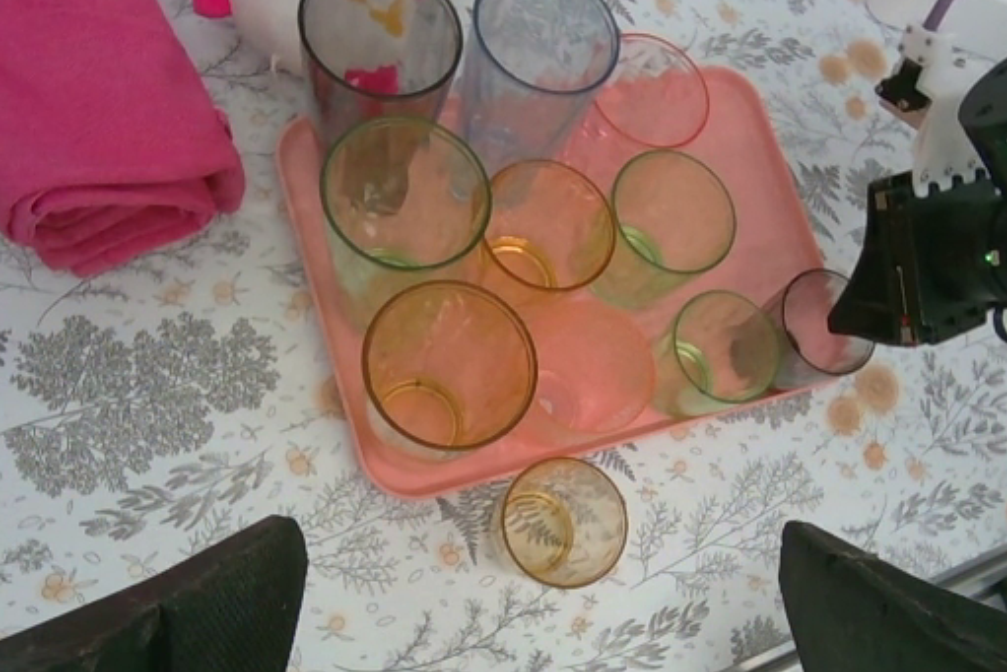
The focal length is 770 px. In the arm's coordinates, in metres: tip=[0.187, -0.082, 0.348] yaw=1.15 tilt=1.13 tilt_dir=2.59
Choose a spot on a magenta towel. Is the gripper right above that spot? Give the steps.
Magenta towel: pixel (81, 121)
Spot straight below the gripper: (393, 599)
Error right in the image ≈ -0.183 m
Error up in the image ≈ 0.243 m
Image right, in the arm's axes = (cos(yaw), sin(yaw)) = (cos(1.15), sin(1.15)) = (0.408, 0.913)
Image up, in the arm's axes = (-sin(yaw), cos(yaw)) = (-0.913, 0.408)
Move = error right · image right + error up · image up = -0.183 · (0.408, 0.913) + 0.243 · (-0.913, 0.408) = (-0.297, -0.068) m
New position = tip + move = (0.187, -0.082) + (-0.297, -0.068) = (-0.110, -0.150) m
Distance to move = √((-0.297)² + (-0.068)²) = 0.305 m
Lined up (within 0.02 m)? 0.305 ≥ 0.02, so no
